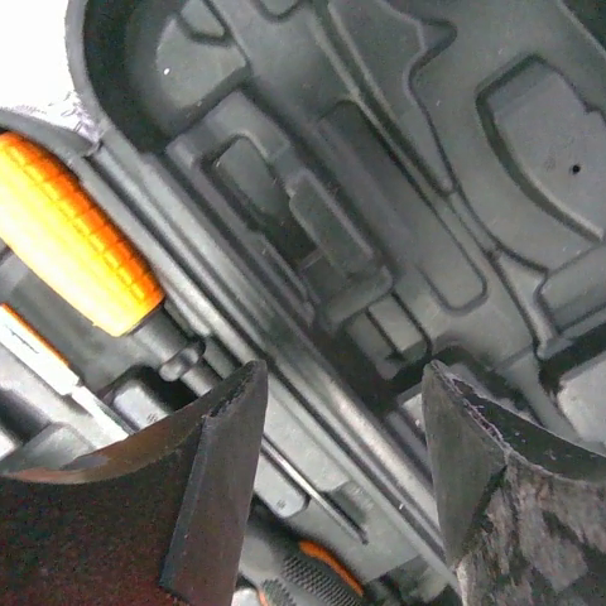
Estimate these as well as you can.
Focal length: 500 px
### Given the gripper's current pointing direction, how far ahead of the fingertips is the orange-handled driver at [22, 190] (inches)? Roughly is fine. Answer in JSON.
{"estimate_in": 1}

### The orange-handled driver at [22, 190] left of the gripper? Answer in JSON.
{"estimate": true}

